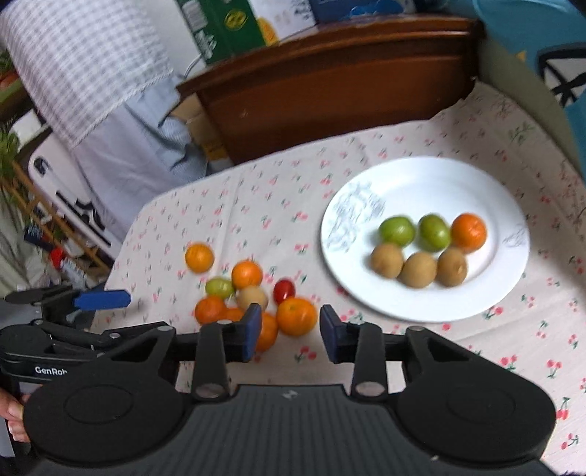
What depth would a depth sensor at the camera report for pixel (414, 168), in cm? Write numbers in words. twenty-nine centimetres
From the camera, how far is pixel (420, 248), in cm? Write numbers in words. twenty-two centimetres
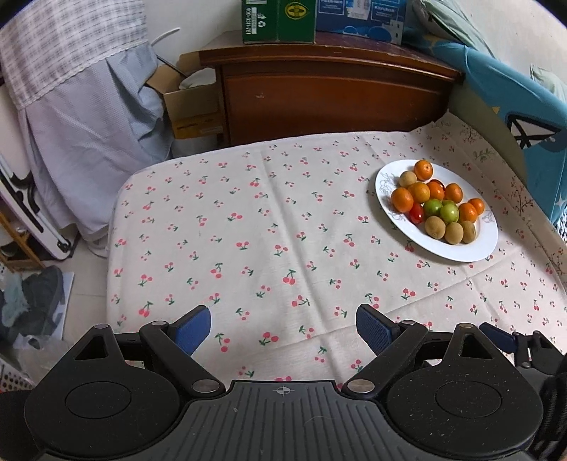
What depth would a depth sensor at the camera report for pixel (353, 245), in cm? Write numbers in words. thirty centimetres
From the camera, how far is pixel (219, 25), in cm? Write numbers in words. fifty-eight centimetres
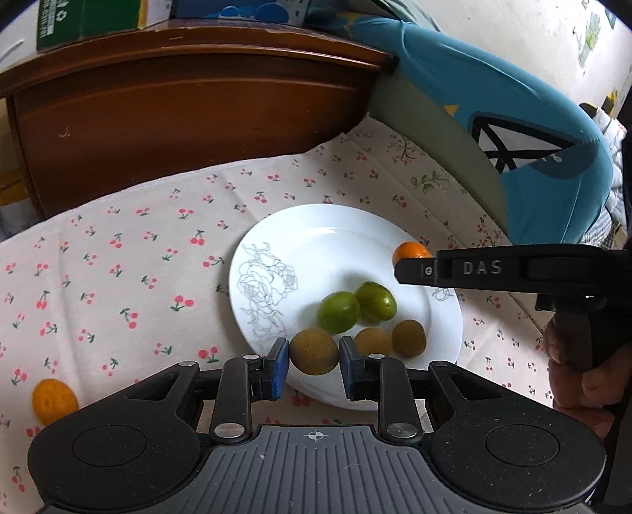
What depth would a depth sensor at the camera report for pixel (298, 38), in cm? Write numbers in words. twenty-four centimetres
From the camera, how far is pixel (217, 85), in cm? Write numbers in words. twenty-six centimetres
